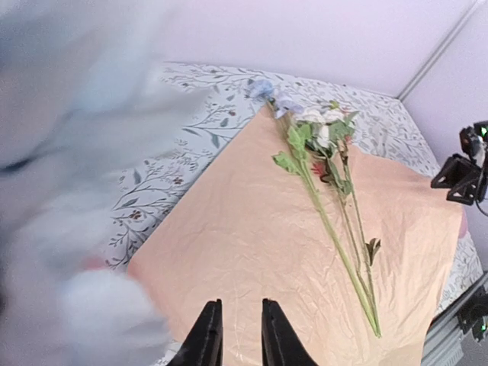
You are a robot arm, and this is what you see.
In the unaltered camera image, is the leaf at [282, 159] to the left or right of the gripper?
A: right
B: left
A
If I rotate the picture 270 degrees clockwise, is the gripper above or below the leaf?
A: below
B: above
A
